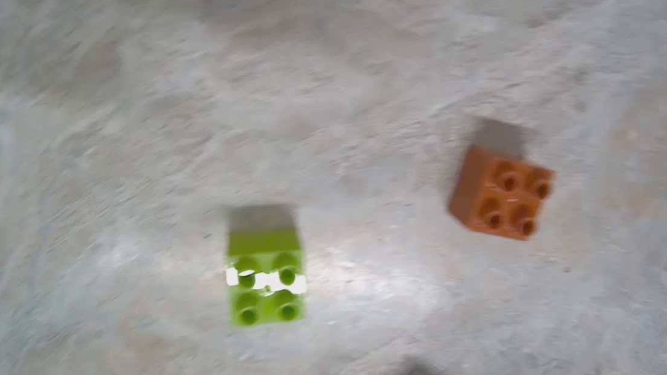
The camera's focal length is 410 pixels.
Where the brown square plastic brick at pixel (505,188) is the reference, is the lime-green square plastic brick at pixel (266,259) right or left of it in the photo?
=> Left
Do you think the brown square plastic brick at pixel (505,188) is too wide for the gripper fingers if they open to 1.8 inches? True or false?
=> False
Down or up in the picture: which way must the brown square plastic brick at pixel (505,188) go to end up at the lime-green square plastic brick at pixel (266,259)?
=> Down
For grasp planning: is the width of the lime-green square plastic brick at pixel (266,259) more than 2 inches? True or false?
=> False
